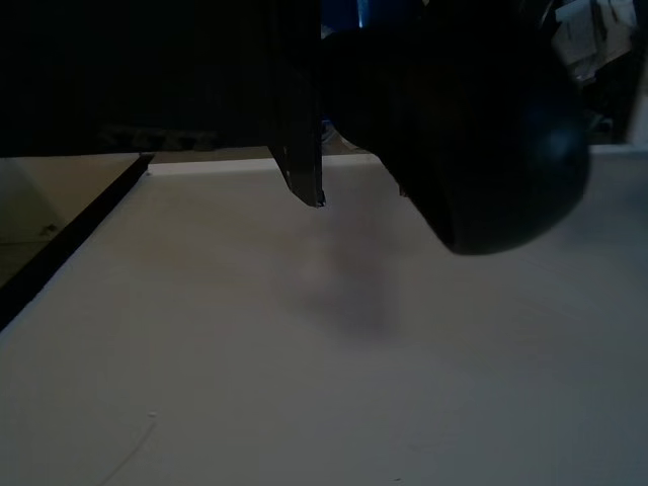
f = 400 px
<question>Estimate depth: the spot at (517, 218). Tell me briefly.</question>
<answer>The estimated depth of the spot at (517, 218) from the camera is 10.2 cm.</answer>
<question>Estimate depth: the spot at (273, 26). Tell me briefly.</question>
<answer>The estimated depth of the spot at (273, 26) from the camera is 9.1 cm.</answer>
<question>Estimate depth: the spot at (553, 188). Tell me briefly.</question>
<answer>The estimated depth of the spot at (553, 188) from the camera is 9.6 cm.</answer>
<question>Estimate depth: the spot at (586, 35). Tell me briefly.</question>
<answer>The estimated depth of the spot at (586, 35) from the camera is 58.8 cm.</answer>
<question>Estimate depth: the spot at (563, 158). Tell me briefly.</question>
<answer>The estimated depth of the spot at (563, 158) from the camera is 9.2 cm.</answer>
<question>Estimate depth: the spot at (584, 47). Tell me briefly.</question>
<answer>The estimated depth of the spot at (584, 47) from the camera is 59.6 cm.</answer>
